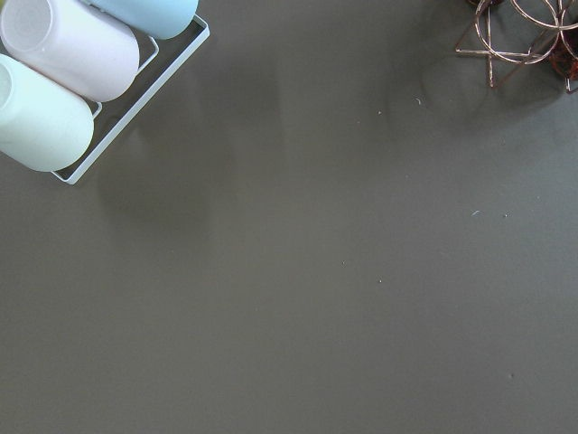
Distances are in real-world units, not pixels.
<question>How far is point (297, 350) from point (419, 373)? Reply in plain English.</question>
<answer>Somewhere around 0.124 m.</answer>
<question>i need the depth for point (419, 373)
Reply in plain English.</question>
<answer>That's 0.421 m.</answer>
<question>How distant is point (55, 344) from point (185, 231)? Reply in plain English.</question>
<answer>Roughly 0.167 m in a straight line.</answer>
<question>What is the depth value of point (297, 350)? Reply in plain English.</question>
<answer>0.420 m.</answer>
